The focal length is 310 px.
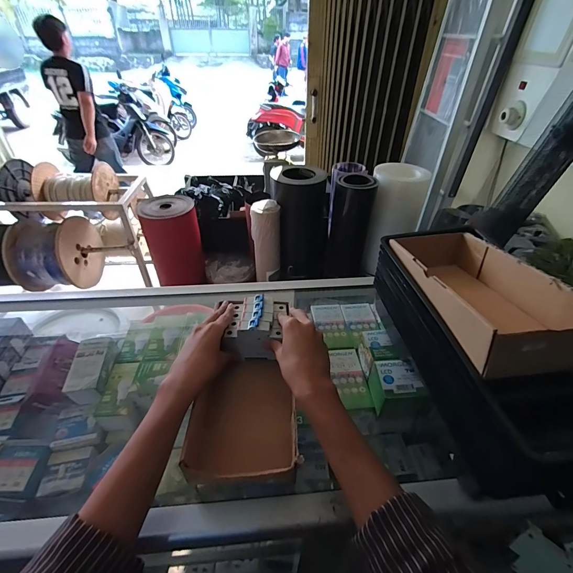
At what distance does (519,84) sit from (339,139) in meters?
1.192

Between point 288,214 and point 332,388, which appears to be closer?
point 332,388

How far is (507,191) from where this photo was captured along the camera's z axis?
693 mm

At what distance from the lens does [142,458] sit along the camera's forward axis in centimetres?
29.1

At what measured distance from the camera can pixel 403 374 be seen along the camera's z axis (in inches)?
18.00

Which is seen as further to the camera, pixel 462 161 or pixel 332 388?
pixel 462 161

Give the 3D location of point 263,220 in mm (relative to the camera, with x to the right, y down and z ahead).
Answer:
(-93, -267, 1252)

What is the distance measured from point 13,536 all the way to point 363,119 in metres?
2.554

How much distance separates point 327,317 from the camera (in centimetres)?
63.0

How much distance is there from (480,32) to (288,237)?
1.167 metres

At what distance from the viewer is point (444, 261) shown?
1.633 ft

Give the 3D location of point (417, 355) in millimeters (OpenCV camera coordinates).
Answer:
(166, 87, 390)

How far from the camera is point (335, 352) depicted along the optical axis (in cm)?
56.1

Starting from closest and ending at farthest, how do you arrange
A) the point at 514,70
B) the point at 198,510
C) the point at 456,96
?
the point at 198,510
the point at 514,70
the point at 456,96

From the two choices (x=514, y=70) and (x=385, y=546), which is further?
(x=514, y=70)

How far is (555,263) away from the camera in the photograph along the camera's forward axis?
0.595 metres

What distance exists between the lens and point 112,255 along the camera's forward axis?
2385 millimetres

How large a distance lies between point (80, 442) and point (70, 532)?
301 millimetres

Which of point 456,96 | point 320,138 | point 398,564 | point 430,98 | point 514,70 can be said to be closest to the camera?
point 398,564

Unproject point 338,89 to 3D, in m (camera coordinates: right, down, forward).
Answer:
(0.348, -1.325, 2.077)

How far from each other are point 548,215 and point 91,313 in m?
1.696

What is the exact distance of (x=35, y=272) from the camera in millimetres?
1464

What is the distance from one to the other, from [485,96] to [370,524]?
1.774m
